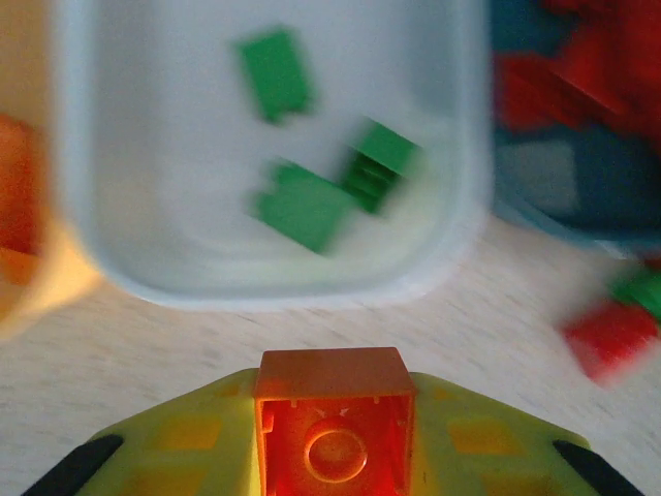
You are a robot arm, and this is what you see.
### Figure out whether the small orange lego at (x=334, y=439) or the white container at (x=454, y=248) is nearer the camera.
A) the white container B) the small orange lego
B

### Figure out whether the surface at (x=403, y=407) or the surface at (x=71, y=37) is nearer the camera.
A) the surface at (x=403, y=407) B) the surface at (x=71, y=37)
A

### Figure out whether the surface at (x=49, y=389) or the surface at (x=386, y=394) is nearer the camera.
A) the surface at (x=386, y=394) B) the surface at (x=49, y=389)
A

